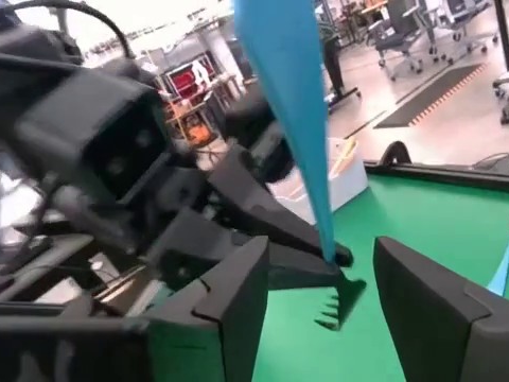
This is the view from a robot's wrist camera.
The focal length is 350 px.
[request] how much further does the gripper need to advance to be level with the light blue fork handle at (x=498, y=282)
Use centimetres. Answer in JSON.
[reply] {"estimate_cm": 18.3}
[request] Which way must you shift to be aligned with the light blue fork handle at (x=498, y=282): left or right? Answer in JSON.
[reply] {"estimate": "right"}
